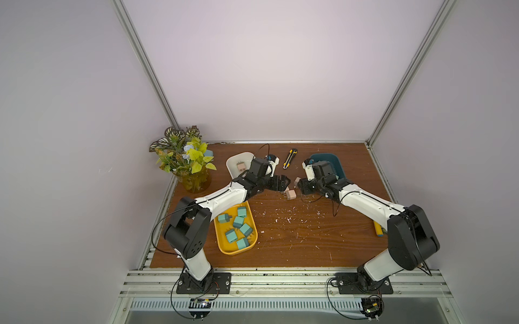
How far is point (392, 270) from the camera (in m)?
0.54
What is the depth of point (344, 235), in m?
0.87
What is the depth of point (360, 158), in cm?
118.5
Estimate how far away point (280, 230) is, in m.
0.88
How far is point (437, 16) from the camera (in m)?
0.74
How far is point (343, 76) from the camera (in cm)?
100.8
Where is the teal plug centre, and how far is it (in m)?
(238, 221), 0.887 m
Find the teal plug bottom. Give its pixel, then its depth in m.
(246, 230), 0.853 m
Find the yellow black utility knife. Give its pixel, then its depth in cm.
(292, 152), 116.1 cm
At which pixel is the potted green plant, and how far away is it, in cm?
(184, 153), 84.8 cm
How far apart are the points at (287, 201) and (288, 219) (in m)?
0.09
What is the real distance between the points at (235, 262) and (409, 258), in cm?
61.3
